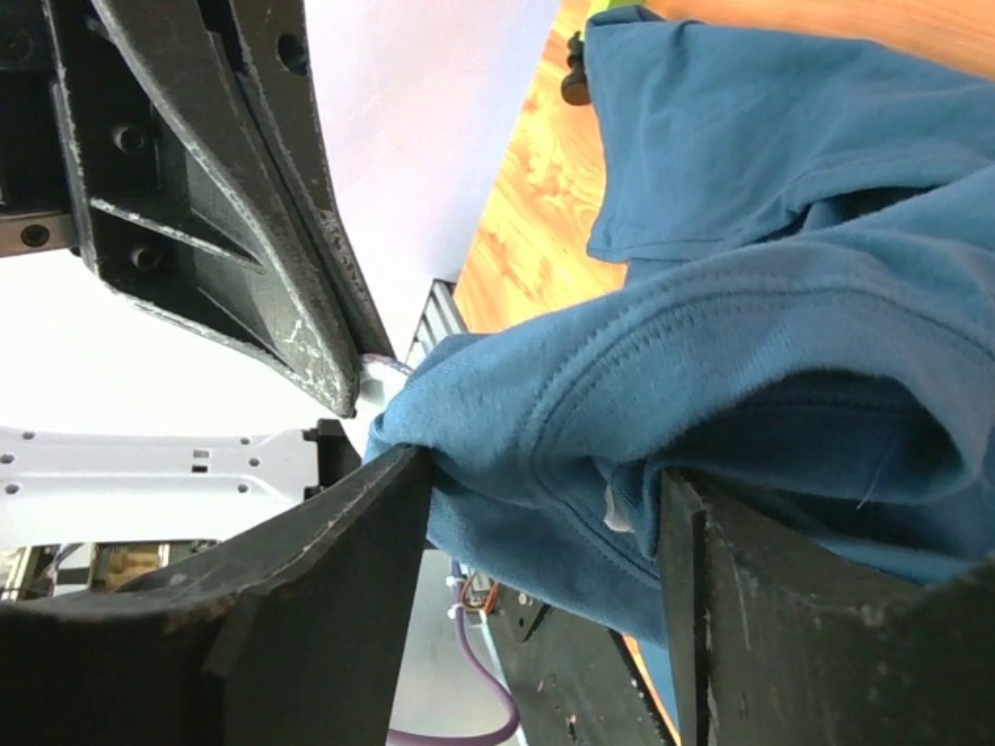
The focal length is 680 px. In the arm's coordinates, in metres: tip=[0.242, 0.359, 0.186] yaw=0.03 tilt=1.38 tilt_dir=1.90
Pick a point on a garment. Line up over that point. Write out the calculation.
Garment: at (912, 333)
Going straight down, the gripper lands at: (943, 507)
Offset right in the picture ≈ 0.070 m, after correcting for the viewing angle (in raw pixels, the point is left of the landing spot)
Offset up in the picture ≈ 0.011 m
Picture right, in the arm's axes = (cos(yaw), sin(yaw)) = (cos(0.03), sin(0.03)) = (1.000, 0.030)
Picture up, in the arm's axes = (-sin(yaw), cos(yaw)) = (-0.030, 1.000)
Move = offset right * picture right + offset up * picture up = 0.070 * (1.000, 0.030) + 0.011 * (-0.030, 1.000) = (0.070, 0.013) m
Goal = tip + move = (0.242, 0.359) + (0.070, 0.013) = (0.312, 0.372) m
Length of the move = sqrt(0.070^2 + 0.013^2) = 0.071 m
Lined up before moving (within 0.02 m)? 0.071 >= 0.02, so no
